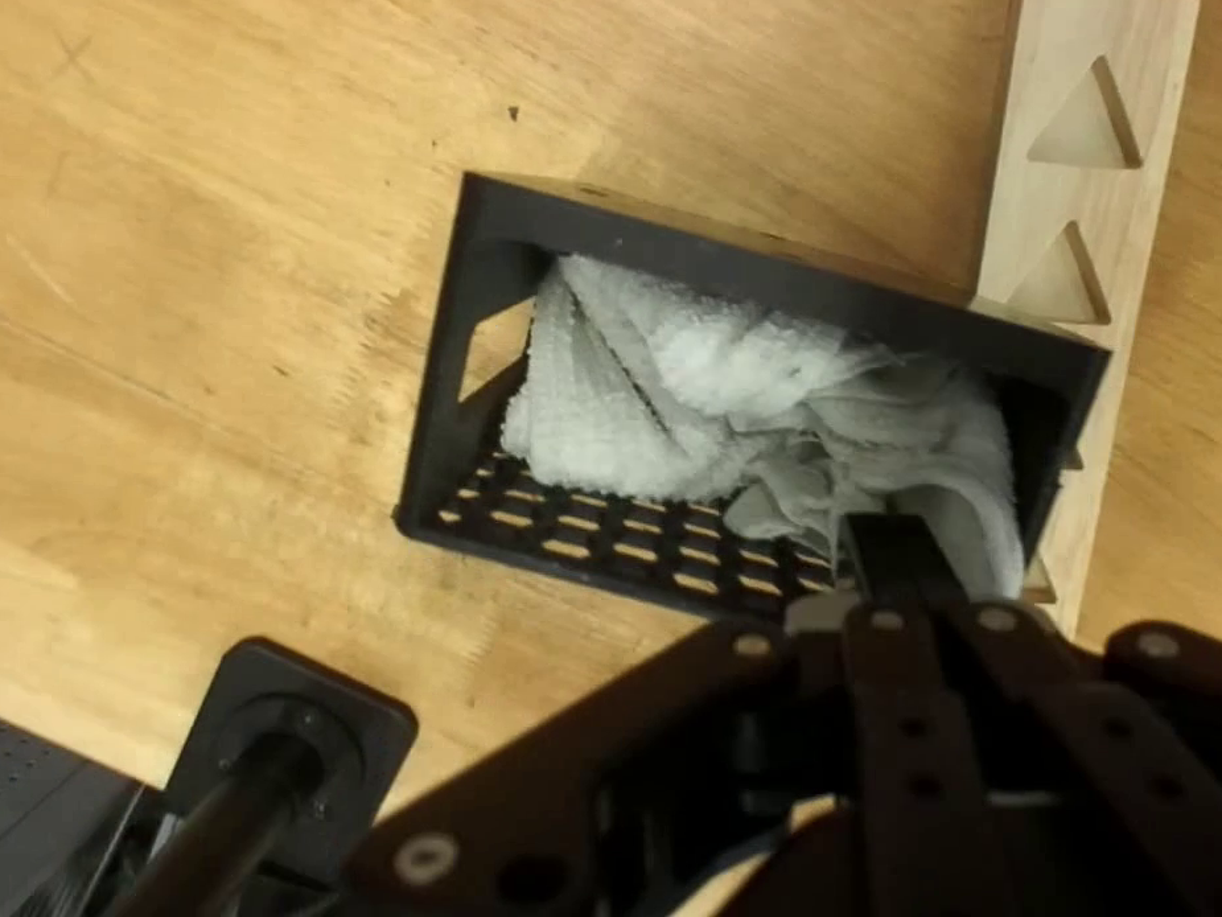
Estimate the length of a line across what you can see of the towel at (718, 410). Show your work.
Physical size ≈ 12.2 cm
Edges: (530, 360), (1011, 489)
Size in pixels = √((1011 - 530)² + (489 - 360)²) = 498 px
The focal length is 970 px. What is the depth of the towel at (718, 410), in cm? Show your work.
Depth = focal length · physical size / size in pixels = 970 · 12.2 / 498 = 23.8 cm
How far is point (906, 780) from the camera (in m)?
0.089
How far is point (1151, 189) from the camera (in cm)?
29.9
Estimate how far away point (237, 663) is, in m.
0.354
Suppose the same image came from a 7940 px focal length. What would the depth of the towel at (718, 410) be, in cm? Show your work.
Depth = focal length · physical size / size in pixels = 7940 · 12.2 / 498 = 194.5 cm
